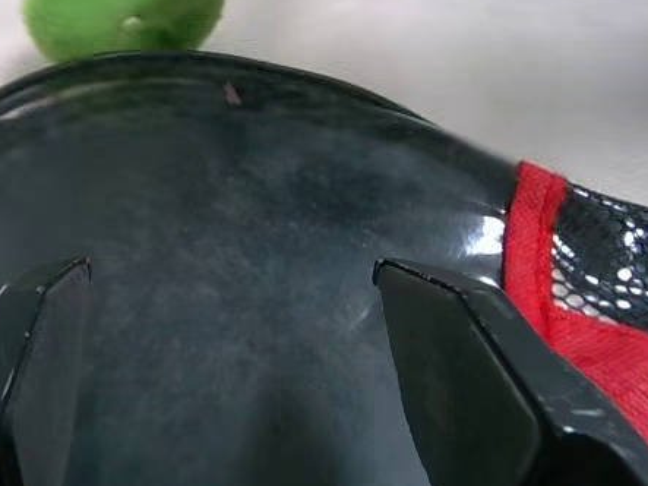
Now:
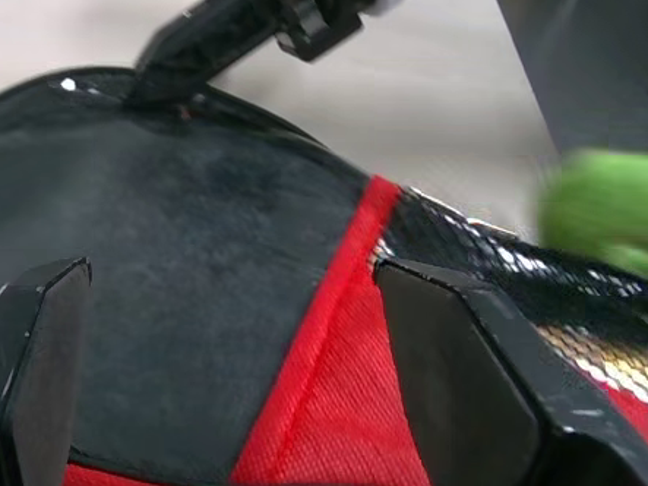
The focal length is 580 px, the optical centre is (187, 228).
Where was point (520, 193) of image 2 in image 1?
out of view
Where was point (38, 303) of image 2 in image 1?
on the gripper
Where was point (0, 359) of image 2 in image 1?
on the gripper
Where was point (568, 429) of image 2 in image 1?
on the gripper
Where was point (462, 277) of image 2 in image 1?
on the gripper
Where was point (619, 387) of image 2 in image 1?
out of view
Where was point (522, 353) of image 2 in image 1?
on the gripper
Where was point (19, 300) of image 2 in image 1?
on the gripper
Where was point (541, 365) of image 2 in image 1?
on the gripper
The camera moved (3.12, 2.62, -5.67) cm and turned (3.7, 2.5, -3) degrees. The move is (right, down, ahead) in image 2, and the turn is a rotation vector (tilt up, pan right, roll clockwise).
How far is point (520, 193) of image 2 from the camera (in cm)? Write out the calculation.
Same point in image 1: out of view, so can't triangulate
Depth ~ 25.1 cm
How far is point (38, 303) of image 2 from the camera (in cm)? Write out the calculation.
Same point in image 1: it moves with the camera, so can't triangulate
Depth ~ 7.6 cm
